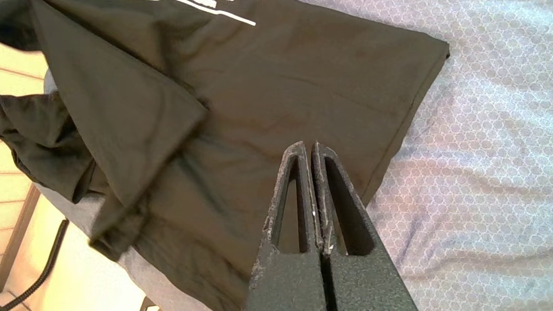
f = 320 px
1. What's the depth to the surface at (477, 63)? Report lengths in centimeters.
25.7 cm
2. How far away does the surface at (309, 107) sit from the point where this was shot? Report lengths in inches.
11.6 in
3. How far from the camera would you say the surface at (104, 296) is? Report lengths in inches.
47.5 in
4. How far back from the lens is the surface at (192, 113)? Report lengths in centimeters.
32.5 cm
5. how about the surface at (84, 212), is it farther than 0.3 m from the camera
Yes
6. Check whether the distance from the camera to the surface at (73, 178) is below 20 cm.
No
